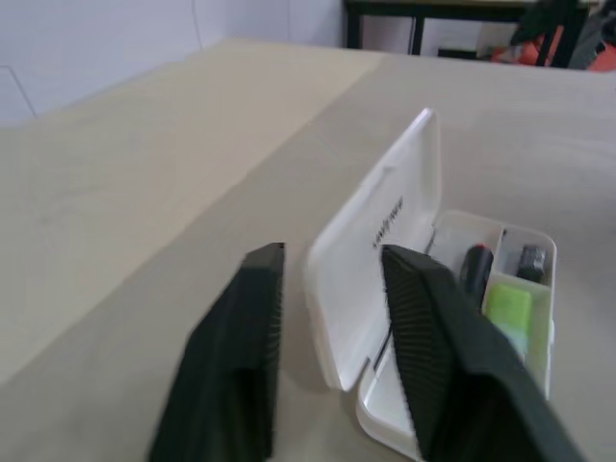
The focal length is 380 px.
which is nearer, the spot at pixel (64, 349) or the spot at pixel (125, 261) -> spot at pixel (64, 349)
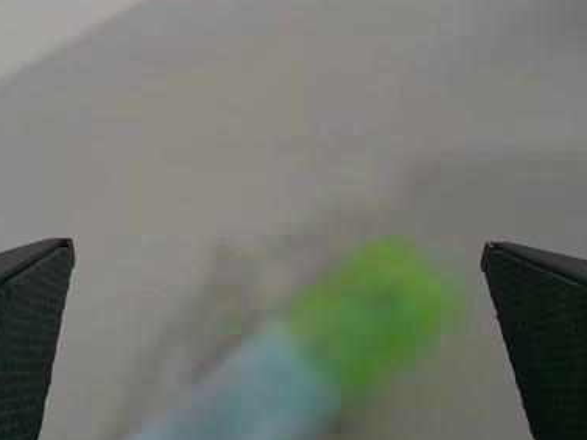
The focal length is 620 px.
which is nearer, the spot at pixel (274, 247) or the spot at pixel (533, 364) -> spot at pixel (533, 364)
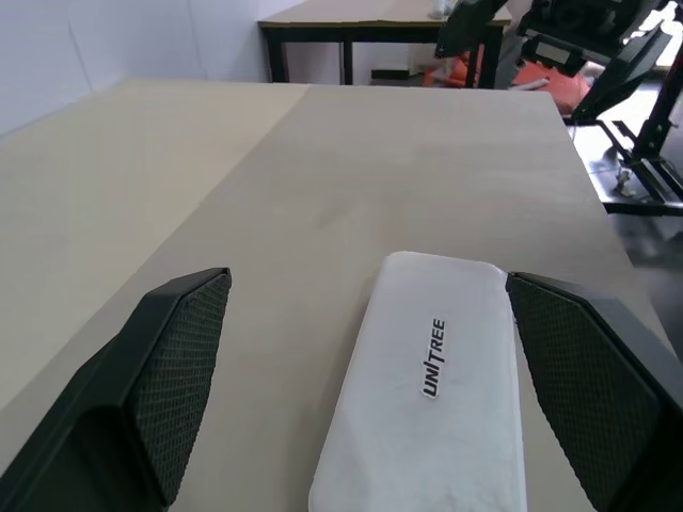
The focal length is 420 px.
which is nearer, the spot at pixel (635, 409) or the spot at pixel (451, 340) -> spot at pixel (635, 409)
